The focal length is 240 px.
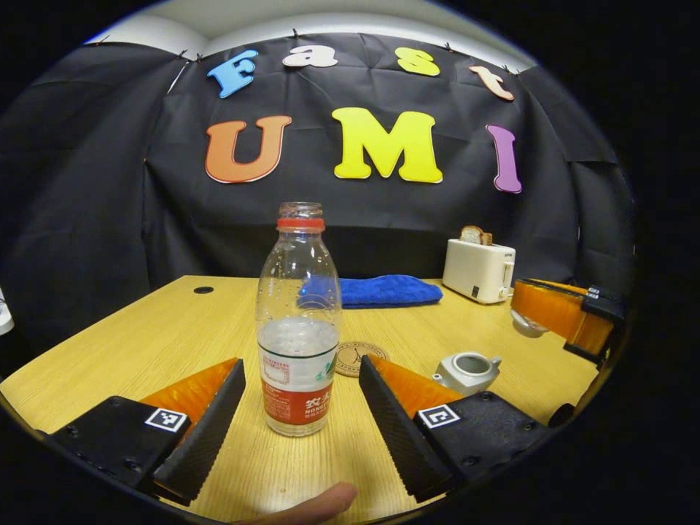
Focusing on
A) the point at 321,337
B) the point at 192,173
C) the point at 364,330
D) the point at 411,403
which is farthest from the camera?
the point at 192,173

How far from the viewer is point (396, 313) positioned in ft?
1.490

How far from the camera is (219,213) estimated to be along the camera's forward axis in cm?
56.9

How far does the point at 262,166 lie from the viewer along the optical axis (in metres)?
0.577

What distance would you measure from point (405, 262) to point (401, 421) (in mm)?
636

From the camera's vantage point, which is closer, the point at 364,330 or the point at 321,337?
the point at 321,337

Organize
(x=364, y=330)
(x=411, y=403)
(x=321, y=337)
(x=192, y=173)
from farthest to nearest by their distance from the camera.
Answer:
(x=192, y=173)
(x=364, y=330)
(x=321, y=337)
(x=411, y=403)

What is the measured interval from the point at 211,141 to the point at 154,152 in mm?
214

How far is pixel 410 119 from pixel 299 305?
0.766 meters

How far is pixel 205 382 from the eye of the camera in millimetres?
92

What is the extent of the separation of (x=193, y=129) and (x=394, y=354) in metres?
0.891

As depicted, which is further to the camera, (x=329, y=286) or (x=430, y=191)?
(x=430, y=191)

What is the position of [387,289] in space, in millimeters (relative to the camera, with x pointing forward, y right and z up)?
(522, 87, -68)

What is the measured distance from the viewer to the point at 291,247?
0.423 feet

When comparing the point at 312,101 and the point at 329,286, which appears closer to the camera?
the point at 329,286

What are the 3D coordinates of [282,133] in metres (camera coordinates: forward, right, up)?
(0.575, -0.181, 0.443)

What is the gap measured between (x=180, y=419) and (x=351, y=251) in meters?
0.613

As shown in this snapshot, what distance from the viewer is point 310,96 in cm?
57.1

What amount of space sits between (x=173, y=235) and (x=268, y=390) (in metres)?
0.685

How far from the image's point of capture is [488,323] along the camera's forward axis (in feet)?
1.331

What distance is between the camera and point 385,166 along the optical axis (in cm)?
62.4

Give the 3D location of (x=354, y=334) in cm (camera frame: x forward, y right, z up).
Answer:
(36.0, 1.1, -13.1)

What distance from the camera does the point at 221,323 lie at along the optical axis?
33.7 cm
